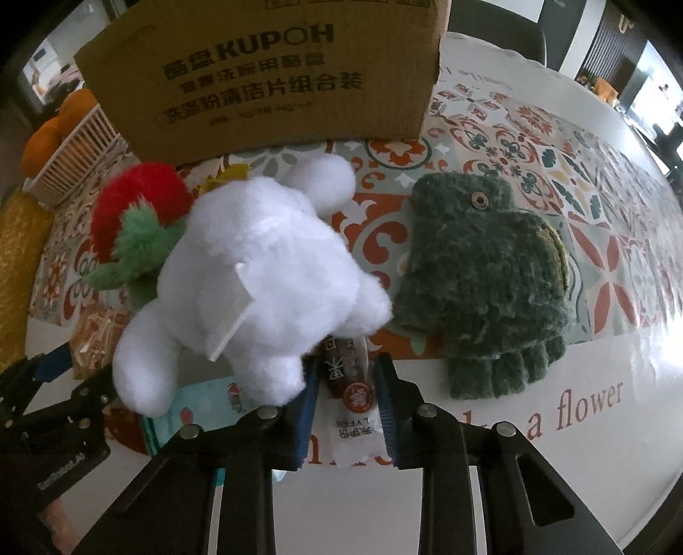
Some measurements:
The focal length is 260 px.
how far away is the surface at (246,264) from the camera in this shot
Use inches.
2.4 in, roughly.

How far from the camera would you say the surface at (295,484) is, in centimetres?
Estimated at 10.9 cm.

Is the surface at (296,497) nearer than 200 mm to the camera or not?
Yes.

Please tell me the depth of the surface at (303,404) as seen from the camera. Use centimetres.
Maybe 8.3 cm.

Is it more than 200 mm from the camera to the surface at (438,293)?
No.

